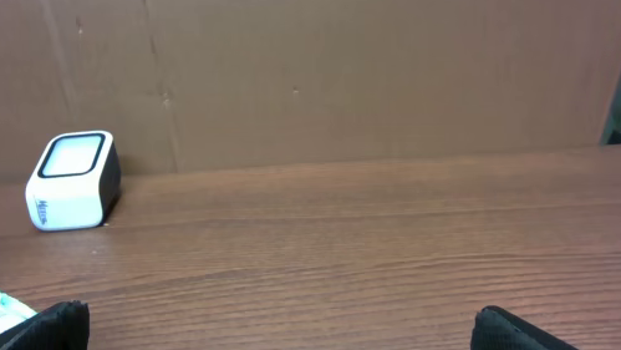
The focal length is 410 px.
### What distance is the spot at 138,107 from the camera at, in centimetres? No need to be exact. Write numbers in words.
Fifty-eight centimetres.

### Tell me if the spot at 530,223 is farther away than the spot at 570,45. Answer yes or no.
No.

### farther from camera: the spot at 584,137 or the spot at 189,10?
The spot at 584,137.

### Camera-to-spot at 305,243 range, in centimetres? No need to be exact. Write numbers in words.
Forty-four centimetres.

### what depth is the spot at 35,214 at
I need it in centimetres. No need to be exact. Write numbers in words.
Forty-six centimetres.

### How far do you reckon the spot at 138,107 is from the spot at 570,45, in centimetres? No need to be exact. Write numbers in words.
Sixty-two centimetres.

